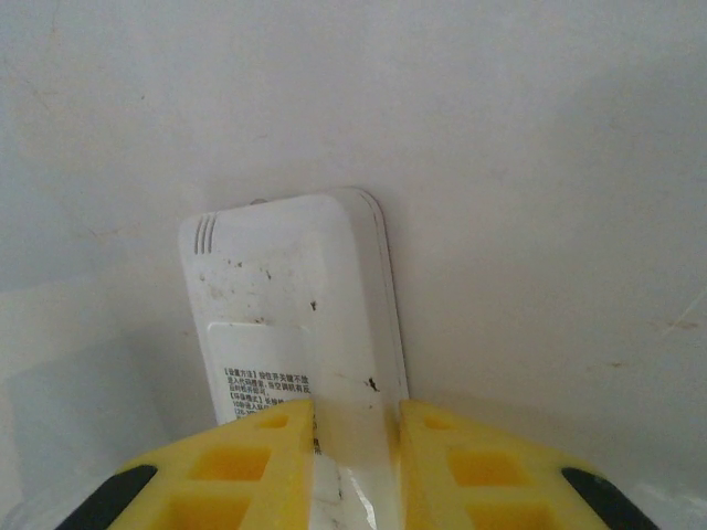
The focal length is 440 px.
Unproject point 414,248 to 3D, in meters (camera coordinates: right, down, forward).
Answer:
(0.013, -0.003, 0.090)

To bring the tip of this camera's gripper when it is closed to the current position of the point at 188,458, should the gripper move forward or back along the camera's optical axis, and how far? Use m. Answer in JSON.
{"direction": "back", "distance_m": 0.028}

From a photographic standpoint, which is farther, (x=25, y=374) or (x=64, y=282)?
(x=25, y=374)

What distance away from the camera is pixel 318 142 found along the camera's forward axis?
9.6 centimetres

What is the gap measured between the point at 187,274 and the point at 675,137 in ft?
0.324

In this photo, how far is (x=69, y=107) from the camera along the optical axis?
0.141 meters

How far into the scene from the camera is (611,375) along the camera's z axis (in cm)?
7.7

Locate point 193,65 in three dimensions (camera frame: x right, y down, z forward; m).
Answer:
(-0.040, -0.050, 0.109)

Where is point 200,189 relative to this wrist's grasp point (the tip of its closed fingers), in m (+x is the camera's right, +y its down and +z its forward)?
(-0.043, -0.054, 0.025)

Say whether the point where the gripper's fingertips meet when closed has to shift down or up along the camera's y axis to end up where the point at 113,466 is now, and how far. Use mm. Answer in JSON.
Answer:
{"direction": "down", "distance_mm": 55}

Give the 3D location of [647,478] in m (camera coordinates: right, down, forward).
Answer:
(0.054, 0.039, 0.078)

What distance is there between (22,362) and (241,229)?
7.57 inches

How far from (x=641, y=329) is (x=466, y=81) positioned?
0.052 metres

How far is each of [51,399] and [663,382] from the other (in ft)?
0.788

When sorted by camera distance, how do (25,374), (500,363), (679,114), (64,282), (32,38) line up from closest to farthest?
(679,114) < (500,363) < (32,38) < (64,282) < (25,374)

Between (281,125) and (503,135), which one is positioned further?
(281,125)

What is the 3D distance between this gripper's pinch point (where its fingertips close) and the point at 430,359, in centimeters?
2.1

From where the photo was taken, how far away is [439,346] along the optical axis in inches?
3.65

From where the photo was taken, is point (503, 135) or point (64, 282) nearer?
point (503, 135)

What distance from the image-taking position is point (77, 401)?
0.191 metres

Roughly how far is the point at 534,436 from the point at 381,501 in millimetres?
34

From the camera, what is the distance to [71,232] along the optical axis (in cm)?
15.9

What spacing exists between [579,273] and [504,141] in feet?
0.087

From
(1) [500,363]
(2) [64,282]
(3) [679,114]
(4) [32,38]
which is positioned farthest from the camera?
(2) [64,282]

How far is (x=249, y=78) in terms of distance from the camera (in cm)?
10.1

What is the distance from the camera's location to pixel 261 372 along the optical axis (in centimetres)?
9.7

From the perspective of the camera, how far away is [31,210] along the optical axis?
0.559ft
